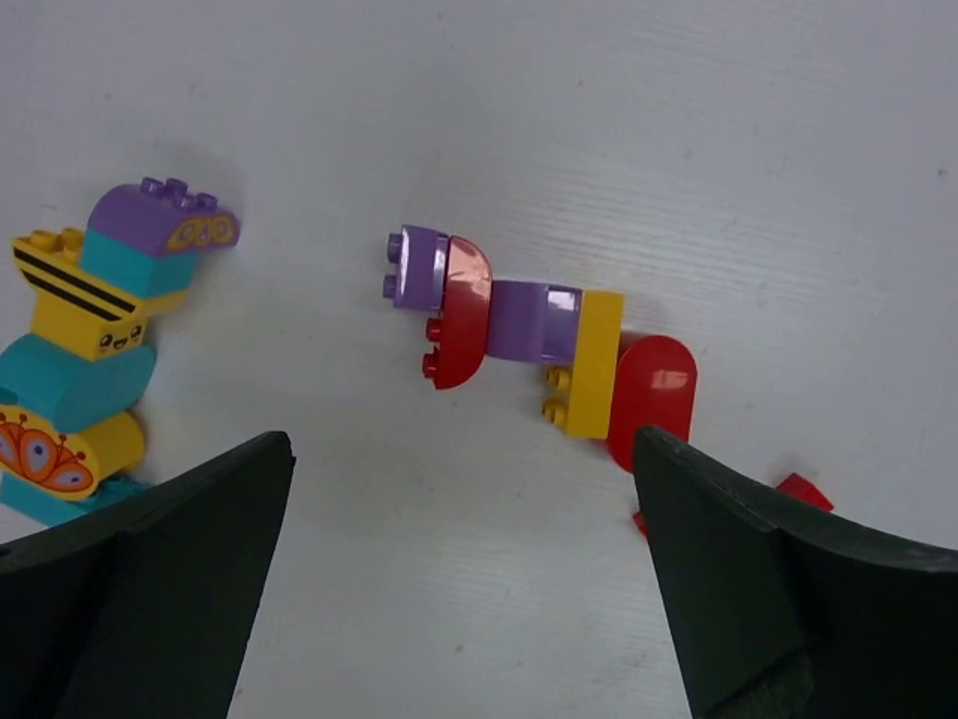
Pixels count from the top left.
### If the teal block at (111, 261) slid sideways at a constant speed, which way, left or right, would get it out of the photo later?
right

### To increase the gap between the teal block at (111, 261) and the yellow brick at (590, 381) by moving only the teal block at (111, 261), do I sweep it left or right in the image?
left

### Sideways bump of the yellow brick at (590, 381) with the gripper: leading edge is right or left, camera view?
right

